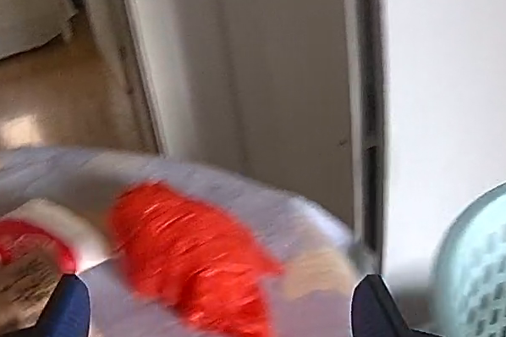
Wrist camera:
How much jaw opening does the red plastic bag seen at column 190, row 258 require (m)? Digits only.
0.060
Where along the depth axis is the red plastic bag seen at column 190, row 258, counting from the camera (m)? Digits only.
0.258
